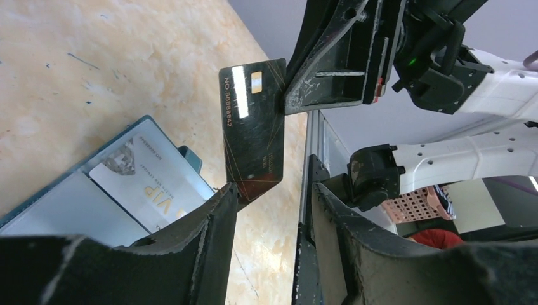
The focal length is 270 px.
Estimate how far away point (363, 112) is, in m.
0.73
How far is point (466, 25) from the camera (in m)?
0.56
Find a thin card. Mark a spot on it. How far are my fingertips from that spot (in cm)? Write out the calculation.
Where the fingertips would meet: pixel (273, 188), depth: about 14.9 cm
Thin card: pixel (252, 81), depth: about 14.6 cm
Forward = object depth - fingertip depth = 14.6 - 14.9 = -0.3 cm
Right of the fingertips: about -1.1 cm
Down from the fingertips: about -5.7 cm
Straight-line distance = sqrt(forward^2 + right^2 + down^2) = sqrt((-0.3)^2 + (-1.1)^2 + (-5.7)^2) = 5.8 cm
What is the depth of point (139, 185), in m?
0.21
